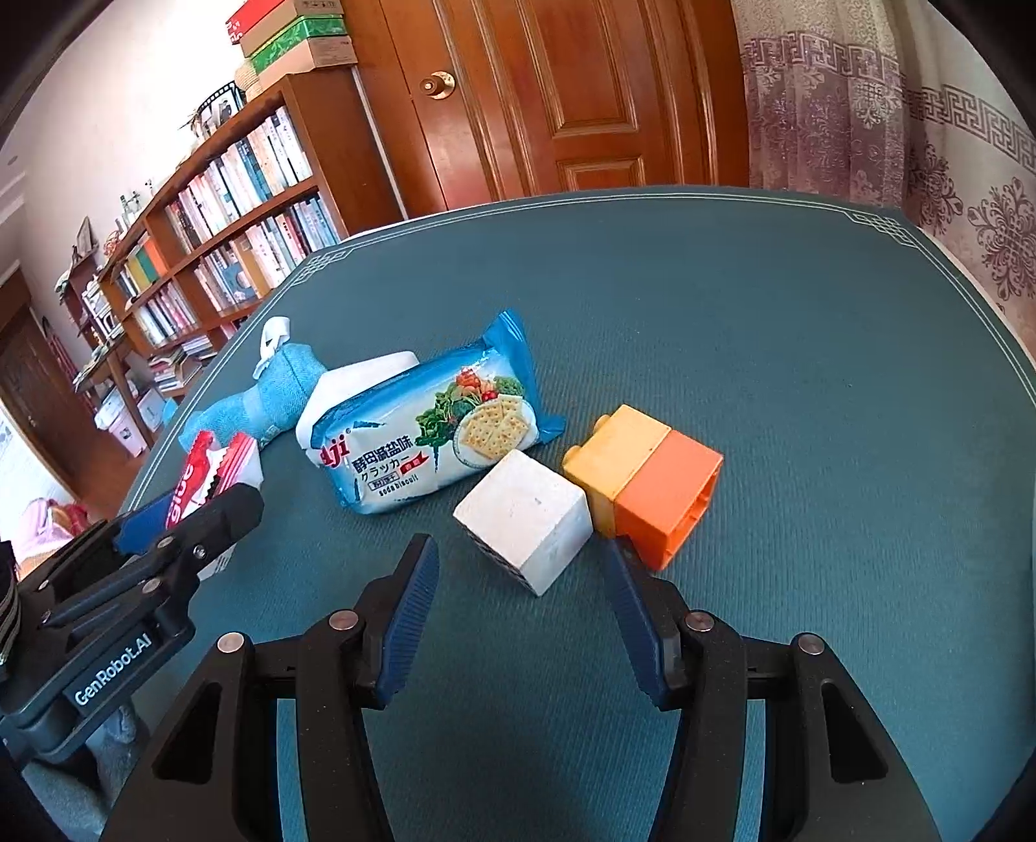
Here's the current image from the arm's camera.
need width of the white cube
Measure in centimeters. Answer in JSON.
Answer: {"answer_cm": 3.9}
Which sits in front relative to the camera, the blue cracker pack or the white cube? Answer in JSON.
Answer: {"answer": "white cube"}
